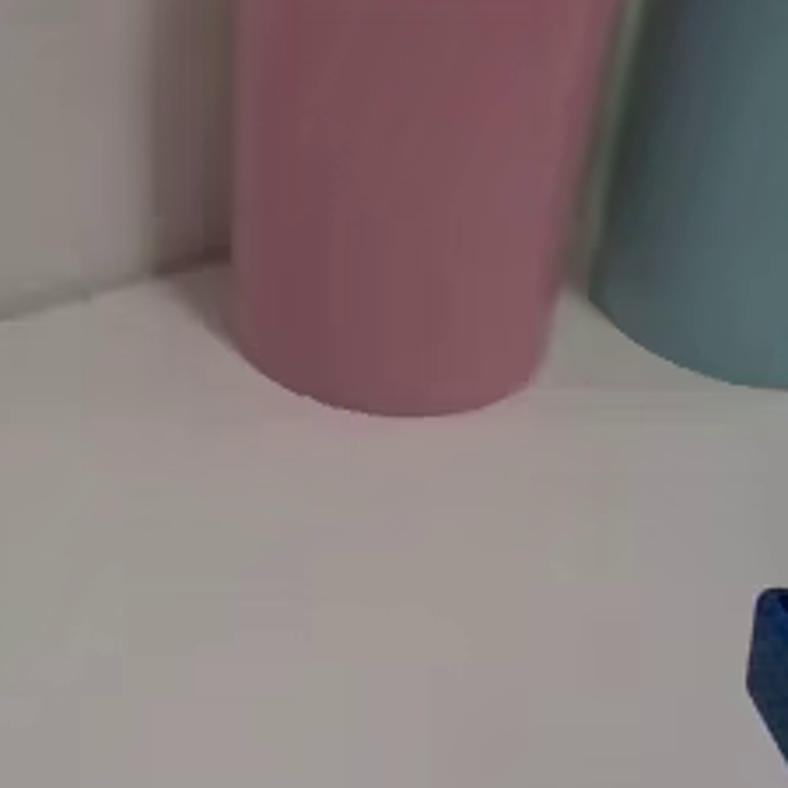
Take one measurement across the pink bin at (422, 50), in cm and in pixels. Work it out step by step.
True size ≈ 14.1 cm
Edge pixels: (239, 106), (593, 106)
Size in pixels = 593 - 239 = 354 px
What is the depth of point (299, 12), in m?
0.51
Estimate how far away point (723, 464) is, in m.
0.56
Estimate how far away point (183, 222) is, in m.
0.66
